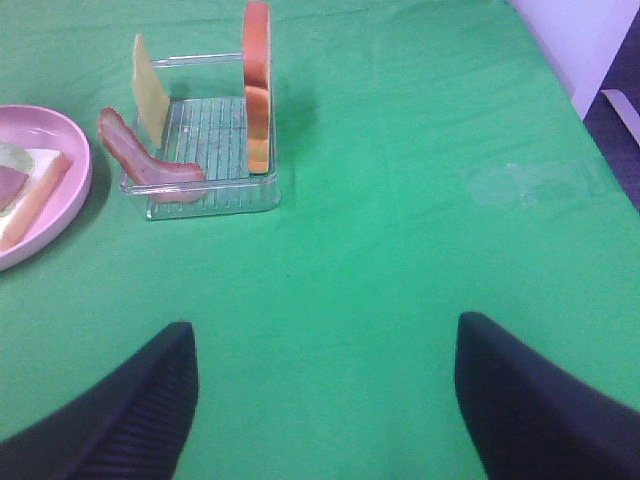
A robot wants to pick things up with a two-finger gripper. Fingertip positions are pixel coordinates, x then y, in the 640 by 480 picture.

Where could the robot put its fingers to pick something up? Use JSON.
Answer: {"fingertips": [[147, 215], [194, 148]]}

